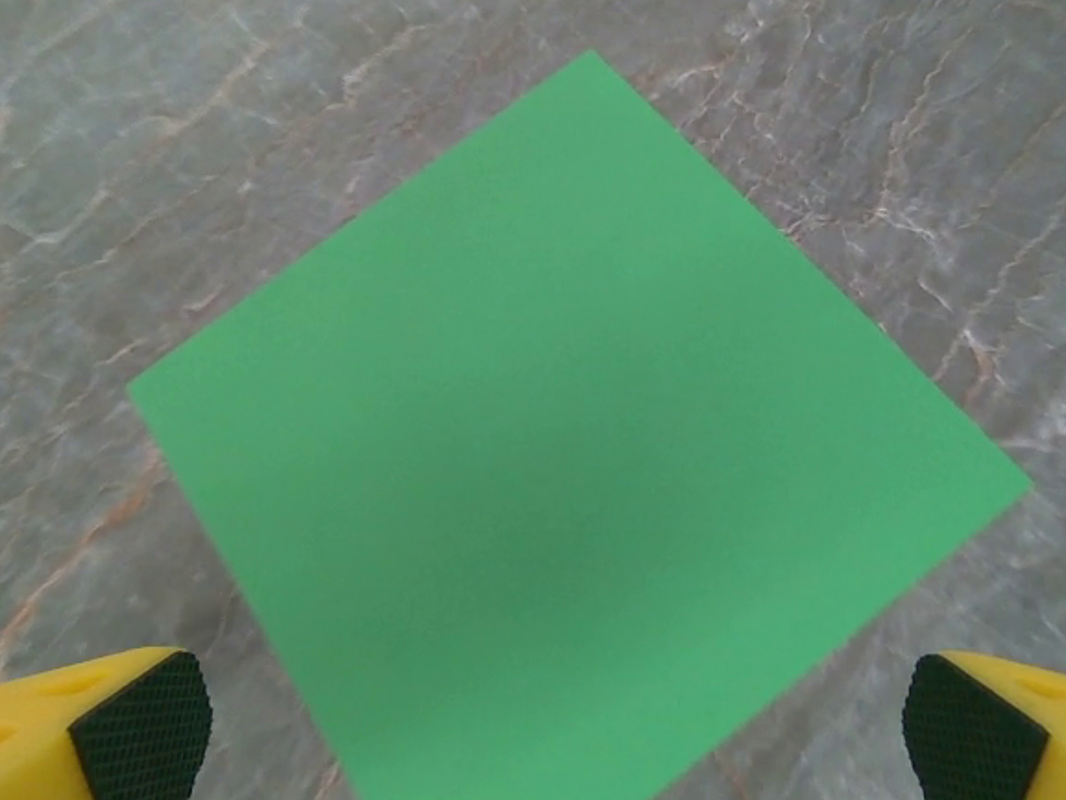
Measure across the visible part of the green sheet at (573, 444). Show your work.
True size ≈ 18.8 cm
Edge pixels: (289, 672), (804, 260)
Size in the image = √((804 - 289)² + (672 - 260)²) = 660 px
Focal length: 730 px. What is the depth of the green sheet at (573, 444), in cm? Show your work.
Depth = focal length × true size / size in the image = 730 × 18.8 / 660 = 20.8 cm
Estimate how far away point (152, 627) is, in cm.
20.9
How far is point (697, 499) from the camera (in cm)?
19.9
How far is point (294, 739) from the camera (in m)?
0.195
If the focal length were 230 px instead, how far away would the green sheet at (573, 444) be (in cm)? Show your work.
Depth = focal length × true size / size in the image = 230 × 18.8 / 660 = 6.6 cm
